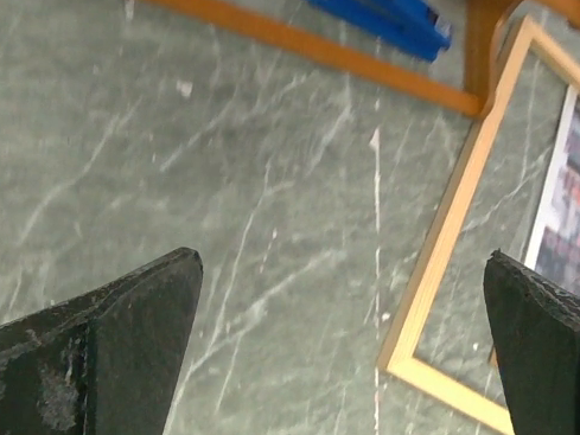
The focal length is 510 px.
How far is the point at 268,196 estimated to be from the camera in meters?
0.43

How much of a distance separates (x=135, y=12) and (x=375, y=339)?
1.096ft

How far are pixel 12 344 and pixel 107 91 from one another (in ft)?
1.11

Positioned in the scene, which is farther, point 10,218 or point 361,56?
point 361,56

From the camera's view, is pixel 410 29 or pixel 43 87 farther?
pixel 410 29

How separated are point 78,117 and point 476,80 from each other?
376 millimetres

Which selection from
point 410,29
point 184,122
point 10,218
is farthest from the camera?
point 410,29

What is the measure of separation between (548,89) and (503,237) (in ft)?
0.69

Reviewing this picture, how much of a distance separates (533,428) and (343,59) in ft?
1.30

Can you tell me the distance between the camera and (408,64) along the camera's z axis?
0.49 m

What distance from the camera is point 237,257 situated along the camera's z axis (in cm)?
41.6

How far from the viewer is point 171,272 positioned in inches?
5.12

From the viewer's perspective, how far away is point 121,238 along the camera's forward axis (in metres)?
0.39

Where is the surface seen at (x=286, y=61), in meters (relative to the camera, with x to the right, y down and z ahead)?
(-0.002, -0.139, 0.453)

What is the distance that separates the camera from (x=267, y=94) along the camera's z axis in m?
0.44

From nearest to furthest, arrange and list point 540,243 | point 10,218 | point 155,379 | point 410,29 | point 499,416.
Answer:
1. point 155,379
2. point 10,218
3. point 410,29
4. point 499,416
5. point 540,243

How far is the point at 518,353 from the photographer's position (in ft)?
0.36

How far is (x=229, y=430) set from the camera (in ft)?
1.30

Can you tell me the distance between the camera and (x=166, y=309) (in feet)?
0.42

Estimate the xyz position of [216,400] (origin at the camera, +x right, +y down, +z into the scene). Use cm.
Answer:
(-5.3, 13.6, 39.7)

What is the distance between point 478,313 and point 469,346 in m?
0.04

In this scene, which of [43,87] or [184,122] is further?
[184,122]

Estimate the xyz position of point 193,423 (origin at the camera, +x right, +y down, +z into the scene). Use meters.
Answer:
(-0.068, 0.149, 0.388)
